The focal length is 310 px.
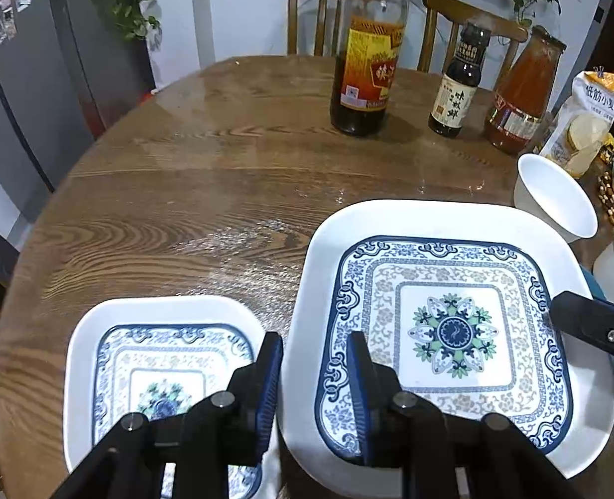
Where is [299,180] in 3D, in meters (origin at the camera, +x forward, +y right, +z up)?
(0.281, -0.008, 0.065)

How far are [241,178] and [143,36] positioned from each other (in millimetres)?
1118

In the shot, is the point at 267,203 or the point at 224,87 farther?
the point at 224,87

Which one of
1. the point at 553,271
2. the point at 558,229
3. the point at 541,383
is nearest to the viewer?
the point at 541,383

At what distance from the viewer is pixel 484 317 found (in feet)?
0.416

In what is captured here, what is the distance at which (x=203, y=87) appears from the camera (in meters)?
0.399

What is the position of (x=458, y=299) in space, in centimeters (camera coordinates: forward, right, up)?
(13.4, 7.4, -2.4)

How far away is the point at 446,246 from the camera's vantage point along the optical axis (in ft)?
0.502

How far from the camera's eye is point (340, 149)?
31.2cm

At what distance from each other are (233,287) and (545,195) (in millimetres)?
355

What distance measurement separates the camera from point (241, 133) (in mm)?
324

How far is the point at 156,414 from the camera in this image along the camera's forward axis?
0.153 m

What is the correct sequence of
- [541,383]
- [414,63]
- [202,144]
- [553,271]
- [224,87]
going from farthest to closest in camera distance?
1. [414,63]
2. [224,87]
3. [202,144]
4. [553,271]
5. [541,383]

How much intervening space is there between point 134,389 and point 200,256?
0.371 ft

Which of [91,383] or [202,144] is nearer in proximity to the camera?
[91,383]

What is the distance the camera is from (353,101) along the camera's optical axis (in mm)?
289

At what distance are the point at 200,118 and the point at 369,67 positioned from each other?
214 mm

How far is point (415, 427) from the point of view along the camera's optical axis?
62 mm

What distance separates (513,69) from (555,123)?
105 millimetres

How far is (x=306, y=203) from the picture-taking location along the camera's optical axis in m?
0.264

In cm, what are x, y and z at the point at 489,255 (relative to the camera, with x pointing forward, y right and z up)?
(14.6, 10.0, -0.2)

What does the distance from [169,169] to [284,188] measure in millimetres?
127

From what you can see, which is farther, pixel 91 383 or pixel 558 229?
pixel 558 229
